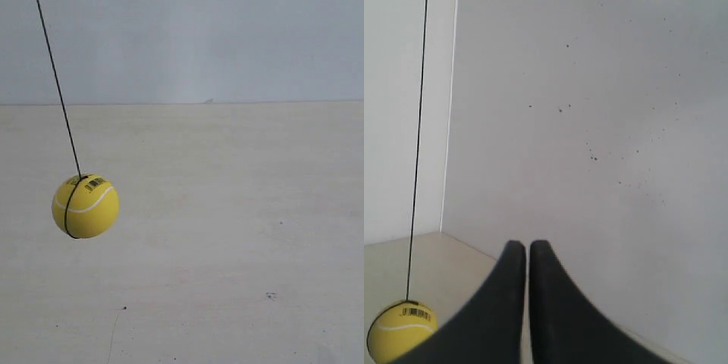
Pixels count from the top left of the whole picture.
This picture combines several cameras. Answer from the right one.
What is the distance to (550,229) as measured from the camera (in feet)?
2.803

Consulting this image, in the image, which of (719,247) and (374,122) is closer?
(719,247)

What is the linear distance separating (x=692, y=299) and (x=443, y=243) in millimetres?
679

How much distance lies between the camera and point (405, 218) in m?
1.039

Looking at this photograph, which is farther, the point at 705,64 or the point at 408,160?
the point at 408,160

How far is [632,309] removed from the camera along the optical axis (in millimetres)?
741

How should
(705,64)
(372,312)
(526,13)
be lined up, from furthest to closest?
(526,13) > (372,312) > (705,64)

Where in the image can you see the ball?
[402,330]

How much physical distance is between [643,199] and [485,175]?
44.4 cm

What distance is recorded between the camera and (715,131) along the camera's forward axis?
0.610 m

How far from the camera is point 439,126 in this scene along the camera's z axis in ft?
3.412

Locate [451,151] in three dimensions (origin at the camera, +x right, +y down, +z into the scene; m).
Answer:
(-0.274, -0.089, 1.072)

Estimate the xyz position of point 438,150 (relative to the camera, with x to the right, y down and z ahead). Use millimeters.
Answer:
(-308, -90, 1055)

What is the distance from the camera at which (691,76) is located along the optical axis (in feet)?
2.055

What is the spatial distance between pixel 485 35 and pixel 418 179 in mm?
429

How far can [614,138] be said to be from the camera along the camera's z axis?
2.387ft

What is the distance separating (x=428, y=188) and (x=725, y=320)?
31.17 inches

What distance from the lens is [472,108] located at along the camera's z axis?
3.269ft
